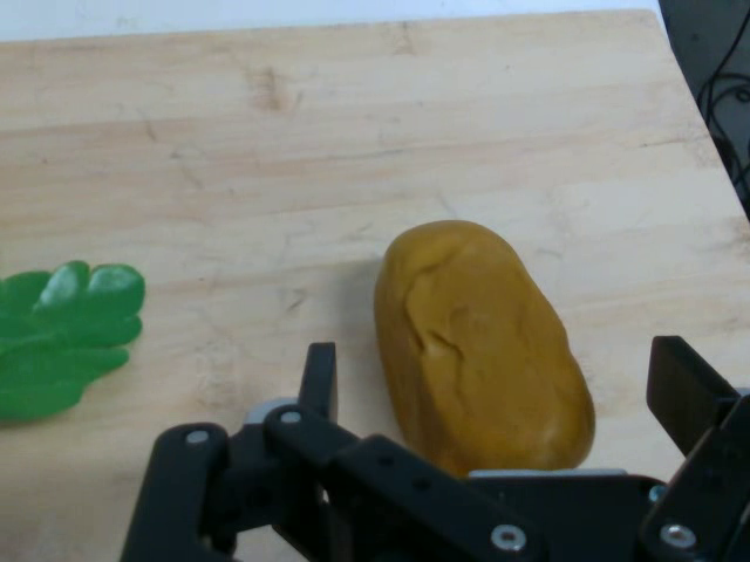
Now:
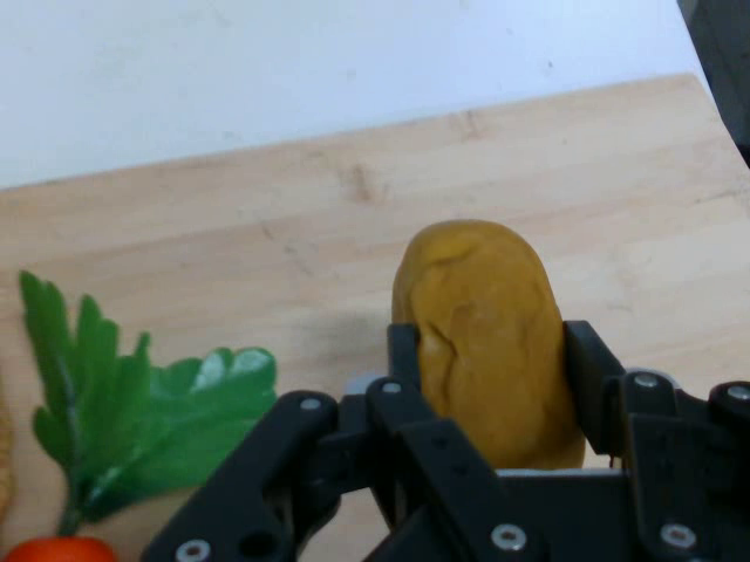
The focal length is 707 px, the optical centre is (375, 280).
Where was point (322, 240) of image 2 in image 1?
[219, 148]
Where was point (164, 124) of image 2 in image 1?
[43, 0]
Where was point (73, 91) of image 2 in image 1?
out of view
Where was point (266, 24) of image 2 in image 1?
out of view
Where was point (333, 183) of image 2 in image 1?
[238, 85]
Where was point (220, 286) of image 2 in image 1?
[88, 189]
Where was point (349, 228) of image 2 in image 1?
[252, 138]
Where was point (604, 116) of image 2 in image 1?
[552, 44]
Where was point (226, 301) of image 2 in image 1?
[93, 208]
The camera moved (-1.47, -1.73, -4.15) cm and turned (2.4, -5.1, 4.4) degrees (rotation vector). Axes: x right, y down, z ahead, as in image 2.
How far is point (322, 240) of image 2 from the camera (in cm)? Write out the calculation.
Match in image 1: (219, 148)
Lens distortion: small
With the camera's turn undone = (219, 148) rotated by (-2.4, 5.1, -4.4) degrees = (276, 190)
Shift in y = 190 - 240 = -50 px
Pixels from centre = 190 - 280 = -90 px
Depth = (focal length * move down - pixels from centre * move ahead) / shift = (707 * (-1.73) - (-90) * (-4.15)) / (-50) = (-1223.11 - 373.5) / (-50) = -1596.61 / (-50) = 31.9 cm
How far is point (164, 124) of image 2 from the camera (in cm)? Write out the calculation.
Match in image 1: (43, 0)
Lens distortion: small
With the camera's turn undone = (43, 0) rotated by (-2.4, 5.1, -4.4) degrees = (103, 66)
Shift in x = 103 - 164 = -61 px
Pixels from centre = 103 - 375 = -272 px
Depth = (focal length * move right - pixels from centre * move ahead) / shift = (707 * (-1.47) - (-272) * (-4.15)) / (-61) = (-1039.29 - 1128.8) / (-61) = -2168.09 / (-61) = 35.5 cm
